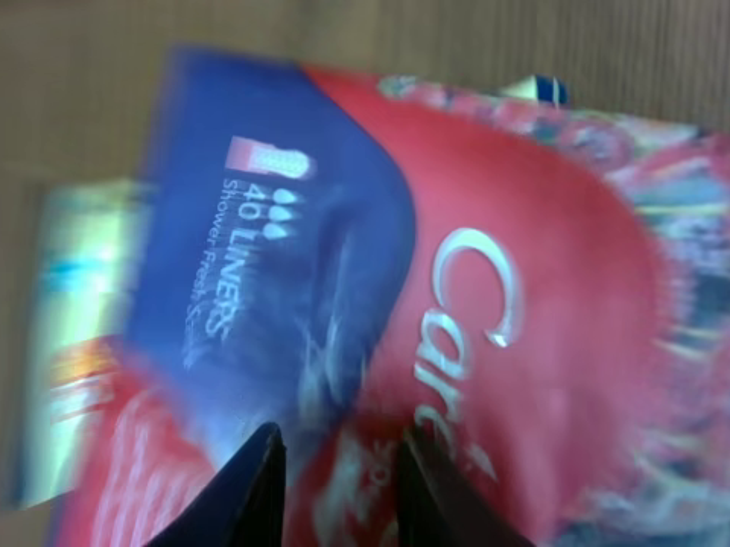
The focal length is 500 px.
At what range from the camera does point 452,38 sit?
0.618ft

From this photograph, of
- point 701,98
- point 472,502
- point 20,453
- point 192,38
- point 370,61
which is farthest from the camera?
point 20,453

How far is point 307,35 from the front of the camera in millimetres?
203

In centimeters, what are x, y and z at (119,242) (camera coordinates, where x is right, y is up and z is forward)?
(-10.9, 1.4, 21.2)

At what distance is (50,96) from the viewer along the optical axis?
23.8 cm

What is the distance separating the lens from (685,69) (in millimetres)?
170

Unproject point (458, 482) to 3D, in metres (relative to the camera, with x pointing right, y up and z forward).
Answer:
(0.013, -0.029, 0.070)

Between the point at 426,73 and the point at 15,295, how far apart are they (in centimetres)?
23.0

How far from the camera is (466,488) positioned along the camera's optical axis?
0.225 feet

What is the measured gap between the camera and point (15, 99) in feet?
0.799

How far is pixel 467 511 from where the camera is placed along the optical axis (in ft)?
0.206

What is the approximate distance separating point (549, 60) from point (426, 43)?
0.150 ft

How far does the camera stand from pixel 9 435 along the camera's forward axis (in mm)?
248

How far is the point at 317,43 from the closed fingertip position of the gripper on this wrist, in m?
0.169

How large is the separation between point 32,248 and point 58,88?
0.082m

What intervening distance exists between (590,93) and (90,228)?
21.6cm

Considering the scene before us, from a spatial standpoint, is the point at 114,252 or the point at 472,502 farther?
the point at 114,252

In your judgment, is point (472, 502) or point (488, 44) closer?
point (472, 502)

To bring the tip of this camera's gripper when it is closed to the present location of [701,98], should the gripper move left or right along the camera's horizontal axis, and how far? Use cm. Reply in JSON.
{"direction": "right", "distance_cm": 11.7}

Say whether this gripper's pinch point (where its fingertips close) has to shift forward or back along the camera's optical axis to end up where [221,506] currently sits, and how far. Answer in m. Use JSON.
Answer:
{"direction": "back", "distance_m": 0.032}

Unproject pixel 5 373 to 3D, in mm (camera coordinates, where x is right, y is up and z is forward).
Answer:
(-190, -53, 249)

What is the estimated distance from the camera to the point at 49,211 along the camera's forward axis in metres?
0.239

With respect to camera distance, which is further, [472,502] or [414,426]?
[414,426]

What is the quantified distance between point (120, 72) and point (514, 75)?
0.178 meters

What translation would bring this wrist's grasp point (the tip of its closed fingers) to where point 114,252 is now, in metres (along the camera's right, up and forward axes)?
(-0.106, 0.044, 0.118)

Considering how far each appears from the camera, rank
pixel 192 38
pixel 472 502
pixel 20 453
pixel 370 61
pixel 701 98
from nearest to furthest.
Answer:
pixel 472 502
pixel 701 98
pixel 370 61
pixel 192 38
pixel 20 453
